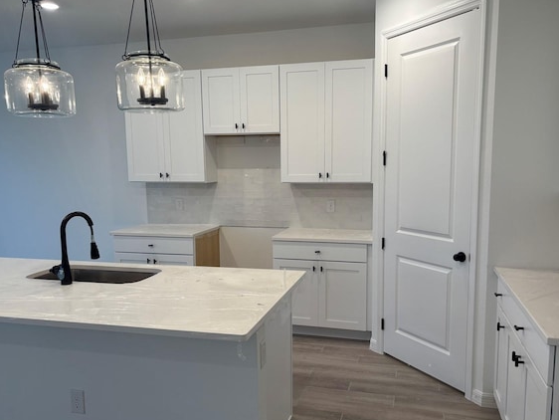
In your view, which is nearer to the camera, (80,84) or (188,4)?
(188,4)

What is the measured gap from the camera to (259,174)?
4.41m

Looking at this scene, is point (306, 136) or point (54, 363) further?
point (306, 136)

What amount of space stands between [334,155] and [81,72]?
2.98 meters

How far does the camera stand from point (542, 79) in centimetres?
242

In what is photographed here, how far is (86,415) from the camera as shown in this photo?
2.12 m

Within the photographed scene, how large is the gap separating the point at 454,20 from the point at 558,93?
78 cm

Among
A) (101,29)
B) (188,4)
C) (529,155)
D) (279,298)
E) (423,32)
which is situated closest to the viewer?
(279,298)

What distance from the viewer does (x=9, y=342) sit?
219 centimetres

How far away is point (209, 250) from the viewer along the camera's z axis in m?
4.34

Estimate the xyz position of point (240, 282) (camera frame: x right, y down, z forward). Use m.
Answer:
(-0.21, 0.39, 2.36)

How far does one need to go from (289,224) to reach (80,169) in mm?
2489

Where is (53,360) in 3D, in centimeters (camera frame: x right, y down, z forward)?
(-111, 74, 213)

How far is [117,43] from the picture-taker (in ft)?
15.1

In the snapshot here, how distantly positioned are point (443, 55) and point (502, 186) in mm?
944

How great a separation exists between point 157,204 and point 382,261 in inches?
101

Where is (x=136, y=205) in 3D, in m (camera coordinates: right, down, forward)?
(-1.57, -0.05, 4.80)

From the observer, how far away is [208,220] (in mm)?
4613

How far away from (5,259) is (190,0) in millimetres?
2362

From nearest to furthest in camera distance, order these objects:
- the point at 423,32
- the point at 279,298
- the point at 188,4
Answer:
the point at 279,298 < the point at 423,32 < the point at 188,4

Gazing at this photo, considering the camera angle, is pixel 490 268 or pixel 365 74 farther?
pixel 365 74

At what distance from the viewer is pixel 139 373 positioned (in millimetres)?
2011

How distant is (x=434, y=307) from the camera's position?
299 centimetres
